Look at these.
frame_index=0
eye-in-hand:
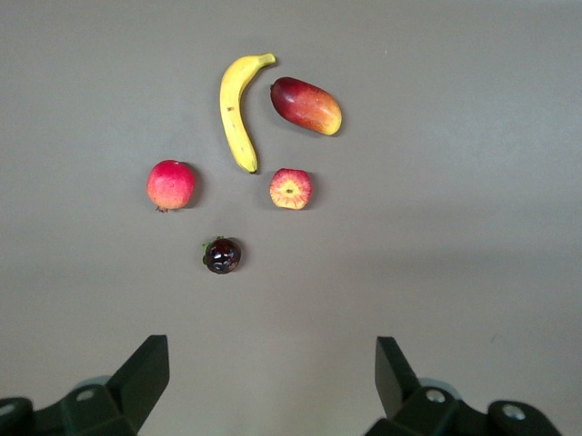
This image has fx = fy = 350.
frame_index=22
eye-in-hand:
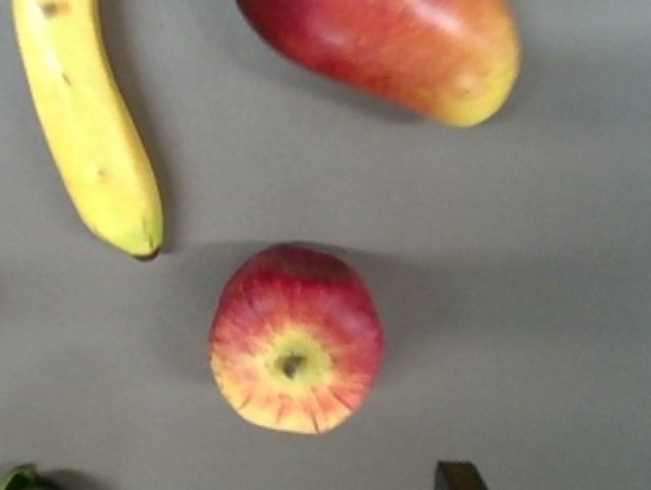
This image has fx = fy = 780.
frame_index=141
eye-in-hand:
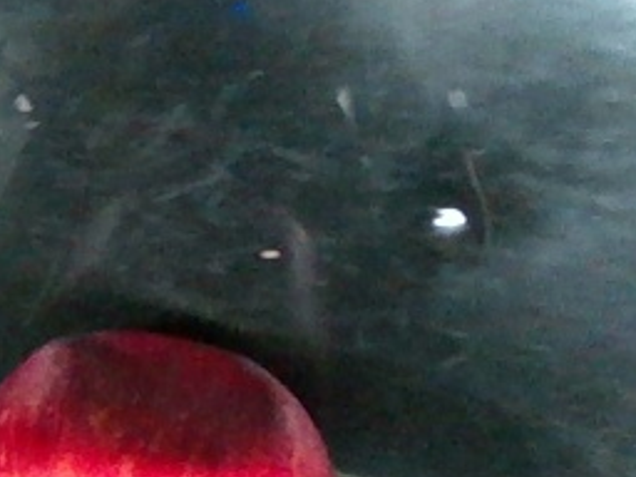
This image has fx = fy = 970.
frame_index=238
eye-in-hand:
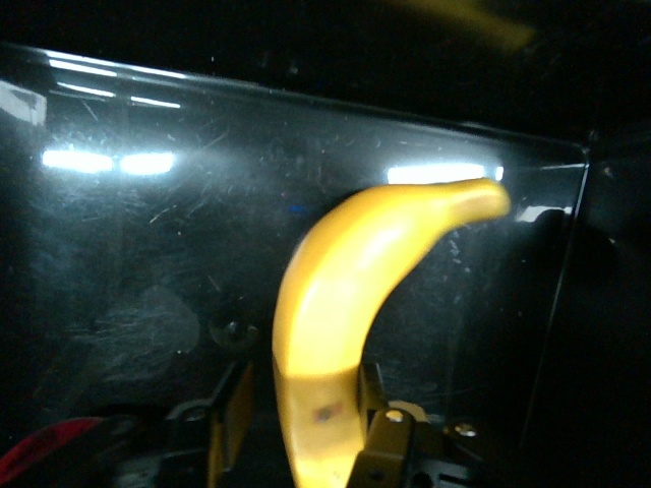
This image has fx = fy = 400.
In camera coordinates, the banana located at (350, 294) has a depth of 143 millimeters.
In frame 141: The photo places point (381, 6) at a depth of 157 millimeters.
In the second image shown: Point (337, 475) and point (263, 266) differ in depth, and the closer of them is point (263, 266).
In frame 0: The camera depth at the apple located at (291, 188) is 543 millimeters.
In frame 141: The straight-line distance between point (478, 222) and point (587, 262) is 20 millimeters.
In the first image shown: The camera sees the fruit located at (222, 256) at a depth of 579 millimeters.
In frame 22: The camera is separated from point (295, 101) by 330 millimeters.
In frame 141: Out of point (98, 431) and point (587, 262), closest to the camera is point (98, 431).
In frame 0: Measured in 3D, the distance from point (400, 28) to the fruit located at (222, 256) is 466 millimeters.
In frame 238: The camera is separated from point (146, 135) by 168 millimeters.
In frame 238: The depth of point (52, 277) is 175 millimeters.
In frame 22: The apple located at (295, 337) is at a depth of 291 millimeters.
